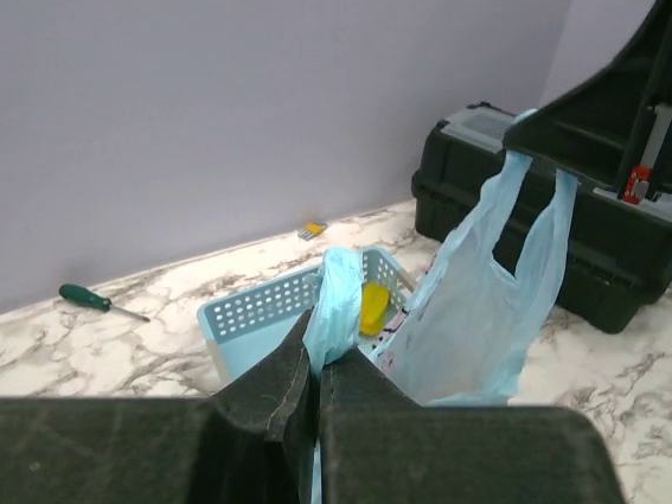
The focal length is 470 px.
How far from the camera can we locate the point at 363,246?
2.827ft

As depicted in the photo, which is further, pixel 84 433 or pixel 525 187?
pixel 525 187

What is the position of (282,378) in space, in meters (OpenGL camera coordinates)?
(-0.010, -0.024, -0.089)

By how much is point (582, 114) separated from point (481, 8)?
65.4cm

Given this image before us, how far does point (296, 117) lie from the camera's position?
766 millimetres

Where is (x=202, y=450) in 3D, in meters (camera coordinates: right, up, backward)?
(-0.010, -0.015, -0.035)

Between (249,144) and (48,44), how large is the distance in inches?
11.49

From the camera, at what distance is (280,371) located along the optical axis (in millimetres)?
94

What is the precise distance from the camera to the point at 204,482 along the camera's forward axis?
0.035 metres

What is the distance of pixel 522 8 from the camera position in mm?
834

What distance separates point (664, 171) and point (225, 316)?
21.87 inches

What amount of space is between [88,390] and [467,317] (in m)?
0.542

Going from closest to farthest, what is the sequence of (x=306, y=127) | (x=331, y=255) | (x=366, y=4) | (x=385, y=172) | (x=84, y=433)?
(x=84, y=433), (x=331, y=255), (x=366, y=4), (x=306, y=127), (x=385, y=172)

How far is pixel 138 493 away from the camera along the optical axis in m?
0.029

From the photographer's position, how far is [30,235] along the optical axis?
0.686m

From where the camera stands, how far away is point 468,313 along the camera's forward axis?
313mm

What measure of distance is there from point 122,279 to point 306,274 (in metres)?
0.333

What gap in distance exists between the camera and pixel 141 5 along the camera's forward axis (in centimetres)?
58.4

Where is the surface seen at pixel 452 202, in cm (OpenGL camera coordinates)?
(19.5, 8.3, -77.7)

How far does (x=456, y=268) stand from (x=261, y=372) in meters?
0.240

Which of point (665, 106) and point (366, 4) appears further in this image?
point (366, 4)

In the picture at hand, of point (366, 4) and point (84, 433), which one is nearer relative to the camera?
point (84, 433)

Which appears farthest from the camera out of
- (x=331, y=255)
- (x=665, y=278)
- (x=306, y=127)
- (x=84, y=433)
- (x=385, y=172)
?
(x=385, y=172)
